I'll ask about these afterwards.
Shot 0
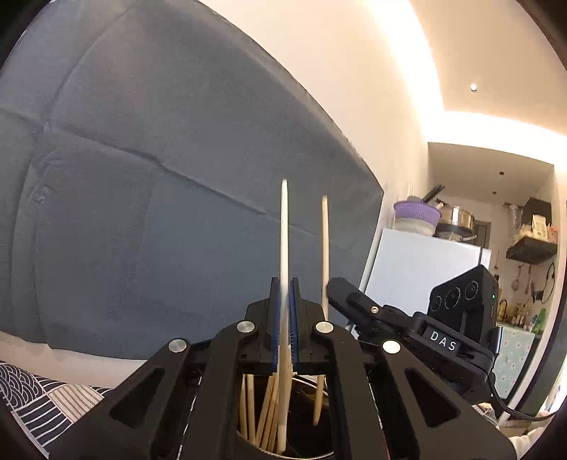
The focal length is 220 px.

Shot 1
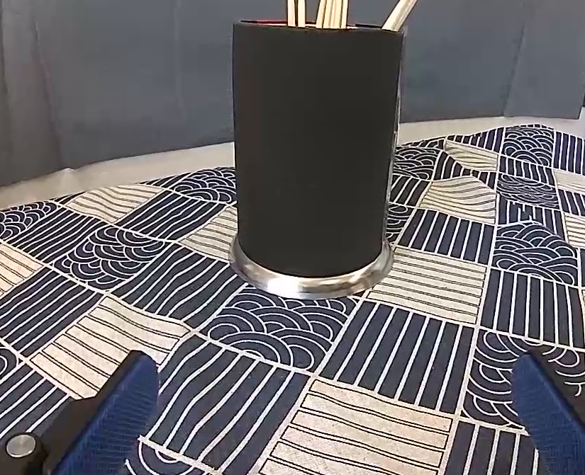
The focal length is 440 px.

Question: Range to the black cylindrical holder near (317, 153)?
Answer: 235 mm

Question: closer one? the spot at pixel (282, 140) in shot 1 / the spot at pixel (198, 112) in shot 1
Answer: the spot at pixel (282, 140) in shot 1

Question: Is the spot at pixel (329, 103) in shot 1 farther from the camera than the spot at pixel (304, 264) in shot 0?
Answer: nope

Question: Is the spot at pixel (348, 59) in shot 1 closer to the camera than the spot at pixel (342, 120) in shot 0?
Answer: yep

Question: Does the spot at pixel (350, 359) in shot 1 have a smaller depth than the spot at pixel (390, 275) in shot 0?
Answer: yep

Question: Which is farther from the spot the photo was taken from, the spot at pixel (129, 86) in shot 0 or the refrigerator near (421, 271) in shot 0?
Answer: the refrigerator near (421, 271) in shot 0

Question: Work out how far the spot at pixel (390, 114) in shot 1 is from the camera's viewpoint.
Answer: 243 mm

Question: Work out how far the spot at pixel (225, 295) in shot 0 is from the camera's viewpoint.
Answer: 366 mm

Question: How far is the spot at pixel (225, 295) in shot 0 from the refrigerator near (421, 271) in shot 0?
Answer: 743 mm

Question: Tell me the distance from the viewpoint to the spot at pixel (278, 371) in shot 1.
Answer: 219 mm

